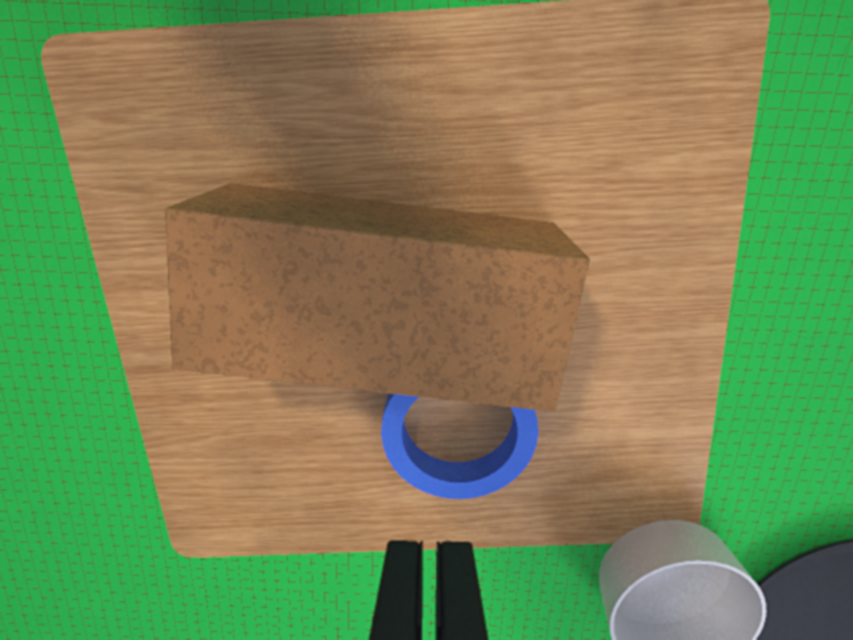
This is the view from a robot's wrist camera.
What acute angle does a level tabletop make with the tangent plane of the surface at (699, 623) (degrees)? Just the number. 84
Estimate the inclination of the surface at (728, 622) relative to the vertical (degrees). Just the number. 5
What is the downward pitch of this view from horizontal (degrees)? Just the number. 69
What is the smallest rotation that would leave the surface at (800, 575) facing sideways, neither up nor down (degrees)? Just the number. 89
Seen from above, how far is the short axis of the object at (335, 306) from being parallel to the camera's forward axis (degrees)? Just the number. 7
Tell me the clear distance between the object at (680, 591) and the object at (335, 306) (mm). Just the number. 170
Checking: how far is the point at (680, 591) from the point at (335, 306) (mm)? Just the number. 364
